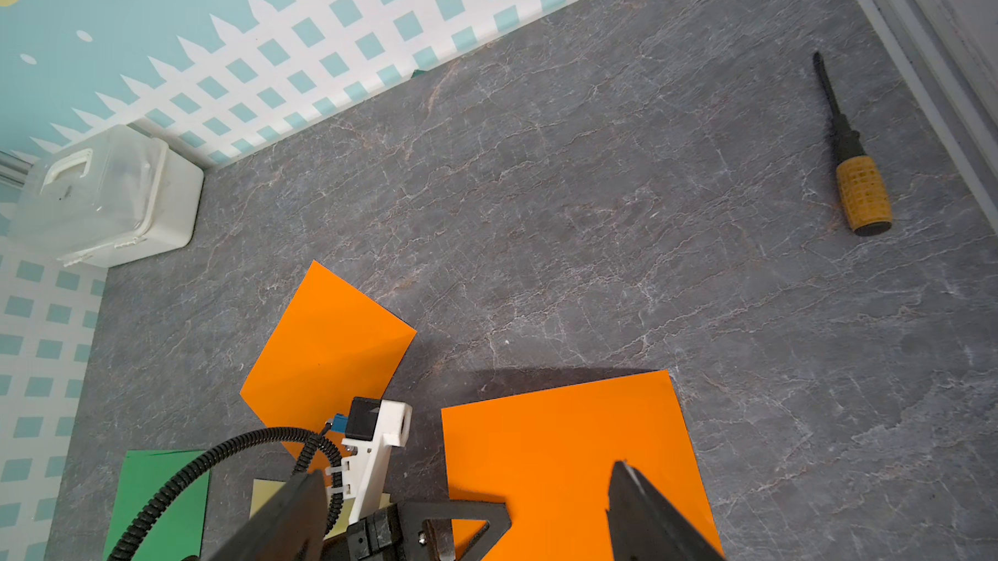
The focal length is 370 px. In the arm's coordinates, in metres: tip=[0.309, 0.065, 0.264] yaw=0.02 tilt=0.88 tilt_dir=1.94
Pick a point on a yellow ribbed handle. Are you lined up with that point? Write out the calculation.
Yellow ribbed handle: at (862, 192)
Spot straight below the gripper: (569, 461)
Offset right in the picture ≈ 0.224 m
Offset up in the picture ≈ 0.177 m
Picture right, in the arm's axes = (cos(yaw), sin(yaw)) = (cos(0.02), sin(0.02)) = (1.000, 0.020)
Picture up, in the arm's axes = (-sin(yaw), cos(yaw)) = (-0.020, 1.000)
Move = offset right × picture right + offset up × picture up = 0.224 × (1.000, 0.020) + 0.177 × (-0.020, 1.000) = (0.220, 0.181) m
Target = tip + move = (0.309, 0.065) + (0.220, 0.181) = (0.529, 0.246) m
Distance to move = √(0.220² + 0.181²) = 0.285 m
Lined up (within 0.02 m)? 0.285 ≥ 0.02, so no
